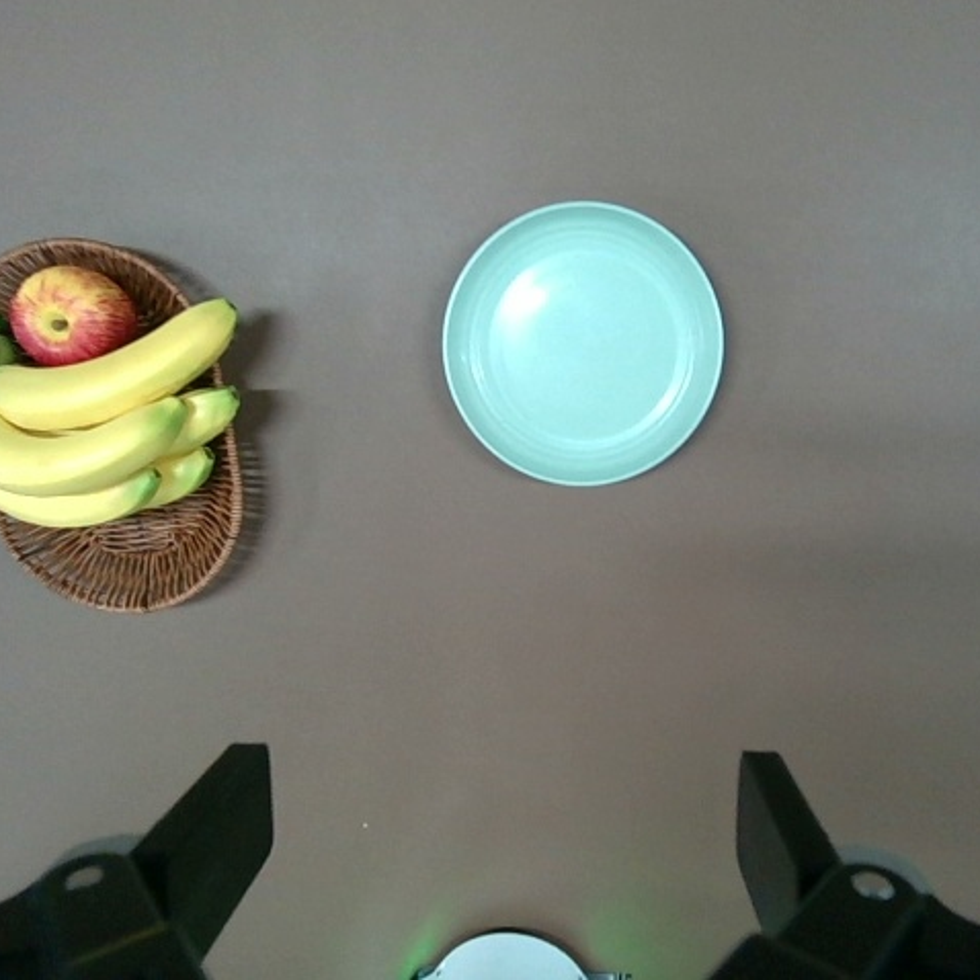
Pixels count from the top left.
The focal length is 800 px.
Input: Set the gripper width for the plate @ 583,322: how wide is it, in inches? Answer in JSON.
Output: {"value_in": 7.8}
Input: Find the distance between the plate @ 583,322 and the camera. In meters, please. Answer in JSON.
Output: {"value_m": 0.581}
